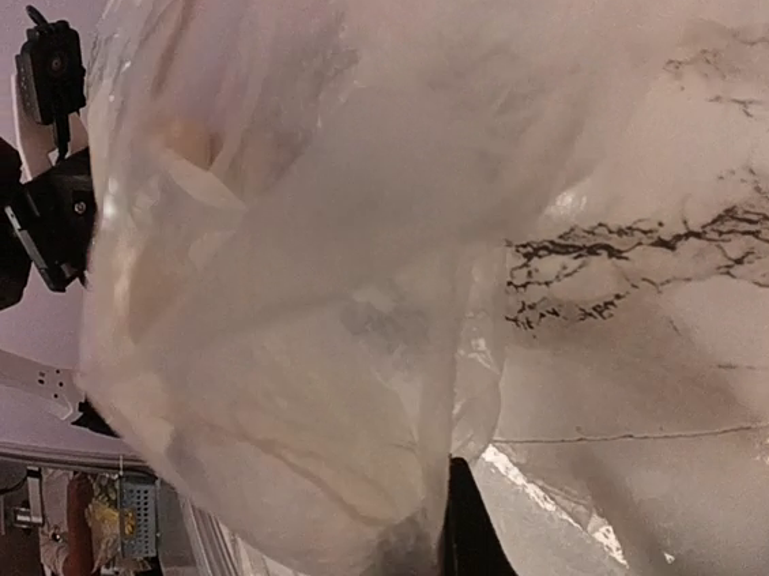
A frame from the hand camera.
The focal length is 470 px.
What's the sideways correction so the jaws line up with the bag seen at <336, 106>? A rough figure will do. My estimate is 0.05 metres left.
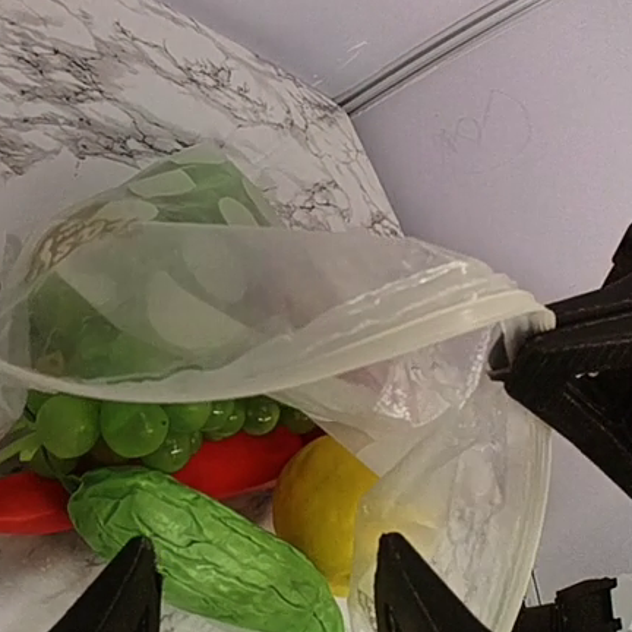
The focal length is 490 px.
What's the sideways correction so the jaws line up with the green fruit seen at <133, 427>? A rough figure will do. My estimate is 0.04 metres left.
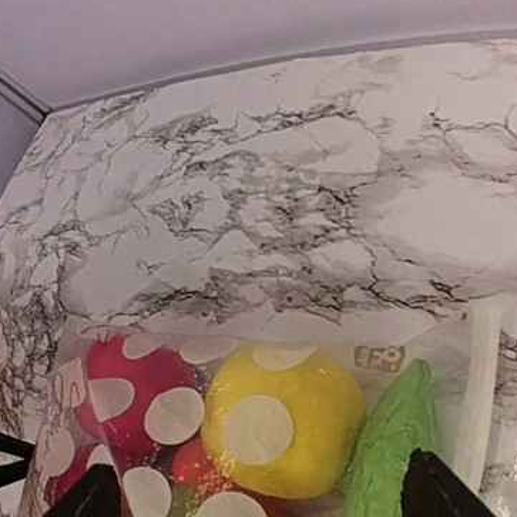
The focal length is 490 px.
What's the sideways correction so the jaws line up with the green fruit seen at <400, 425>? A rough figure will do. My estimate is 0.06 metres right.
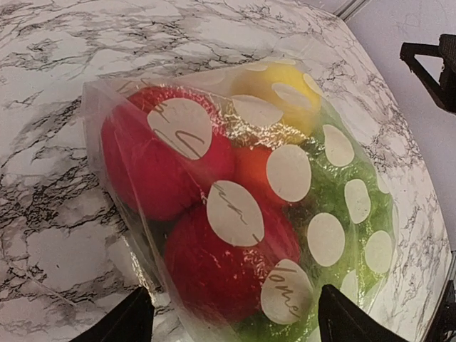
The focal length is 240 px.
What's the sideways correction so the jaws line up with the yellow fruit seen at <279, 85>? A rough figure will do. My estimate is 0.03 metres right.
